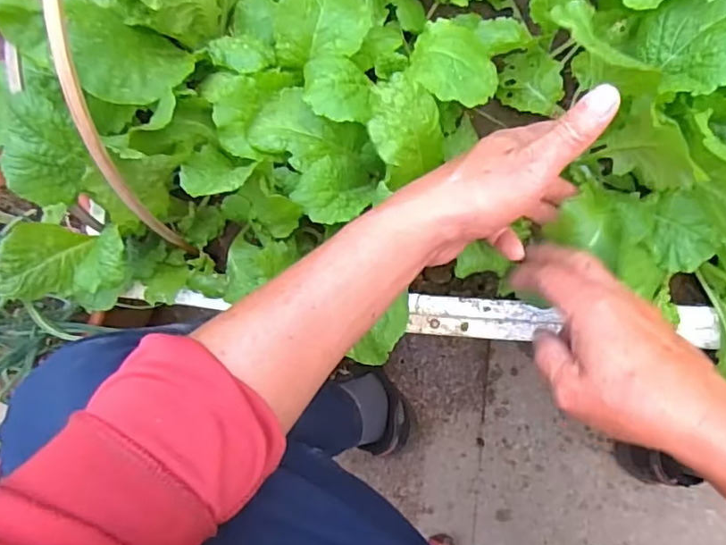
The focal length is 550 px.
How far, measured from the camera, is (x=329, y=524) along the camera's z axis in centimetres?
37.1

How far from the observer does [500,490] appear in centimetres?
75.2

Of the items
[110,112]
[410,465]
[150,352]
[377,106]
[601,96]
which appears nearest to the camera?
[150,352]

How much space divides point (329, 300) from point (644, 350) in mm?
178

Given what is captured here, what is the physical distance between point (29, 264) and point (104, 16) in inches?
7.46

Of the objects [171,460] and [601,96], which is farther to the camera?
[601,96]

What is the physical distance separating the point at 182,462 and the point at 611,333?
24.0 cm

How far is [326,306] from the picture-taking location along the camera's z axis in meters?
0.289

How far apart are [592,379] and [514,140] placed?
0.147 metres

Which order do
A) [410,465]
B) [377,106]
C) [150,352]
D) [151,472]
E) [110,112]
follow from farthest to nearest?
[410,465] → [110,112] → [377,106] → [150,352] → [151,472]

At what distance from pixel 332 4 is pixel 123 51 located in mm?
157

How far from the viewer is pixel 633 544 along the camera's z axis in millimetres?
720

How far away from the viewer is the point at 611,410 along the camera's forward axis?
30.5 cm

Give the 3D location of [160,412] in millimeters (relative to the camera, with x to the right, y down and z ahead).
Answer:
(-91, 63, 248)

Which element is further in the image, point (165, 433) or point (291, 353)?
point (291, 353)

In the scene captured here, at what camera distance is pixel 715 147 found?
332 mm

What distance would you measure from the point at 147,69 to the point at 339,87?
13.7cm

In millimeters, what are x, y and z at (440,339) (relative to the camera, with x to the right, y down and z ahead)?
(109, 96, 775)

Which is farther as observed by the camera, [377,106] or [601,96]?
[377,106]

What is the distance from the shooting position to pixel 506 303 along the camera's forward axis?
457 mm

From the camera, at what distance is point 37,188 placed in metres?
0.418

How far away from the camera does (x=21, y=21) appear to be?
15.23 inches

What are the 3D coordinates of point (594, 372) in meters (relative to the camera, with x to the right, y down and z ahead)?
(0.134, 0.058, 0.315)
